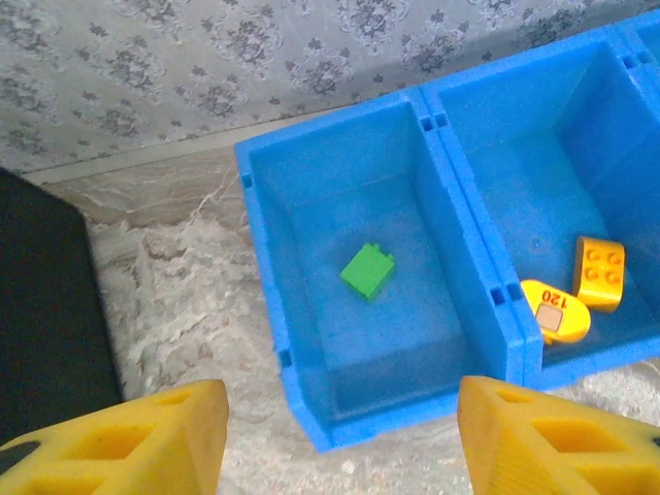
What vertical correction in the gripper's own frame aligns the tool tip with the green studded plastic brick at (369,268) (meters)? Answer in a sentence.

Move 0.097m down.

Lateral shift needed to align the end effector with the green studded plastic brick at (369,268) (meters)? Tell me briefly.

Should be 0.026m to the right.

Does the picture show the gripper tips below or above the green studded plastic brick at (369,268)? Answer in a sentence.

In the picture, the gripper tips are below the green studded plastic brick at (369,268).

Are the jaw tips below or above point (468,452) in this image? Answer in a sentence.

In the image, the jaw tips are above point (468,452).

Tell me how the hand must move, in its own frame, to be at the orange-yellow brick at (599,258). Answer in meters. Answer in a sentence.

It's 0.219m to the right, 0.082m down and 0.235m forward.

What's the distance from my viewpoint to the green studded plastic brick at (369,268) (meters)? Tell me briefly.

Estimated at 0.353m.

